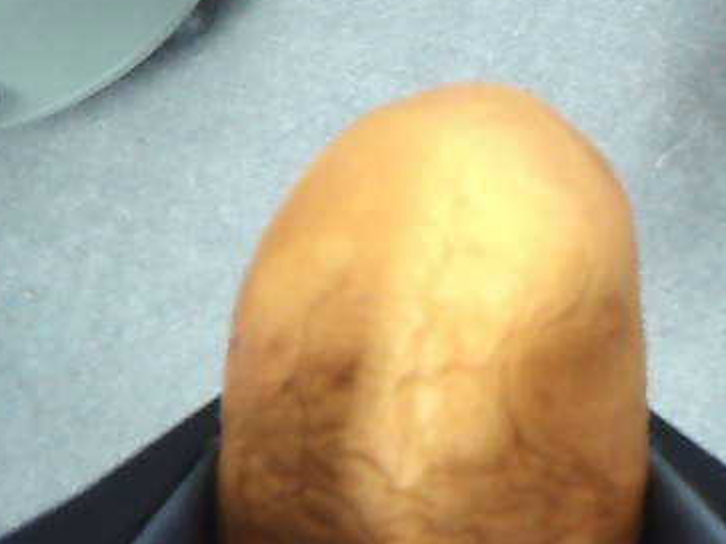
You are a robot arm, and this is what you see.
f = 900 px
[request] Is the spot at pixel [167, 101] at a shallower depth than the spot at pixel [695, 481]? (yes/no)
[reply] No
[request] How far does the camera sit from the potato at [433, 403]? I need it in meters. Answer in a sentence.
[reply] Its depth is about 0.087 m.
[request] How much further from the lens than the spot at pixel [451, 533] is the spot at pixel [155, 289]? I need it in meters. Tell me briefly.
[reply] Something like 0.269 m.
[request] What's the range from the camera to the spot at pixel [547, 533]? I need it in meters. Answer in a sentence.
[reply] I'd estimate 0.090 m.
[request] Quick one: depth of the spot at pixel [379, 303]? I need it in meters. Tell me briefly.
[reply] About 0.089 m.
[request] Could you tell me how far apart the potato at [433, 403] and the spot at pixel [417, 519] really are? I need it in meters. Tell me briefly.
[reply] Roughly 0.011 m in a straight line.
